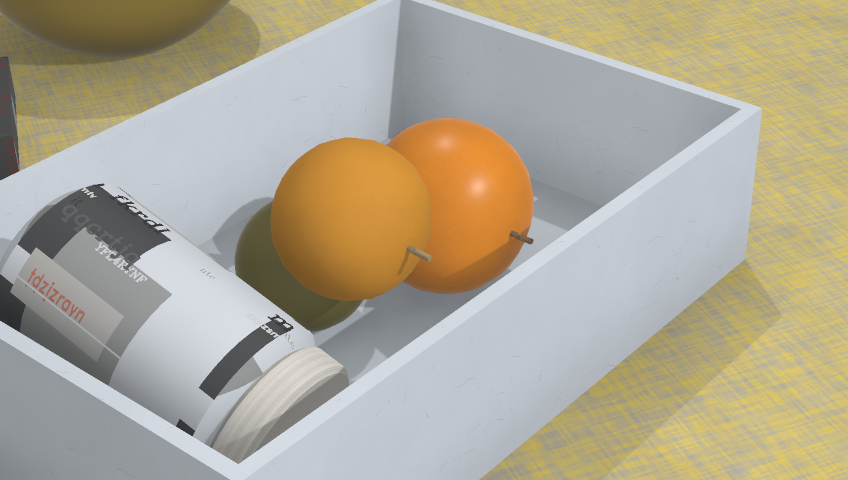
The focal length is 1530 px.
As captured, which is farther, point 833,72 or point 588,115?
point 833,72

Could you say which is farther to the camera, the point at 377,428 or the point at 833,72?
the point at 833,72

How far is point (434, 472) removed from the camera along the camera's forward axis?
1.735 ft

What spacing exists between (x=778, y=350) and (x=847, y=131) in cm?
19.6

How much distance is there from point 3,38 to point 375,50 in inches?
10.46

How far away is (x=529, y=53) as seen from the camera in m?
0.699

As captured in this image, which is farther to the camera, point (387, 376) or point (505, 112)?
point (505, 112)

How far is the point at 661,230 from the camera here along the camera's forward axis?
60.1cm

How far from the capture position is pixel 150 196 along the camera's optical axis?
0.653 meters

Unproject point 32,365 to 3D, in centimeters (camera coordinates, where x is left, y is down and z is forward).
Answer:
(12.8, 4.1, 49.9)

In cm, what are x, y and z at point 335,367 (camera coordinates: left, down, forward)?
(3.0, 4.3, 52.0)

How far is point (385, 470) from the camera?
50.4 centimetres

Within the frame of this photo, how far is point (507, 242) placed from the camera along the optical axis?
2.034 feet

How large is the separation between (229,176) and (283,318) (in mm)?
175

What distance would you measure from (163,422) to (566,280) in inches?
6.41

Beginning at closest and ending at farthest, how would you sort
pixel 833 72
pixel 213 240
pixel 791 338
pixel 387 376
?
pixel 387 376
pixel 791 338
pixel 213 240
pixel 833 72

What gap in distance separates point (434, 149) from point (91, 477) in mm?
192

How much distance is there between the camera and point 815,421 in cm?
58.0

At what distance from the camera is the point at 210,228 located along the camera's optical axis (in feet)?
2.261

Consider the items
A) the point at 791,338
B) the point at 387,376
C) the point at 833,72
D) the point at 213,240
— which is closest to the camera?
the point at 387,376

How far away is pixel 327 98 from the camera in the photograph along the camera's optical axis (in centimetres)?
72.1

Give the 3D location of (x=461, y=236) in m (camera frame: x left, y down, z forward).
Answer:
(-0.015, -0.001, 0.605)

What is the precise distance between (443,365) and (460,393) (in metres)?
0.019
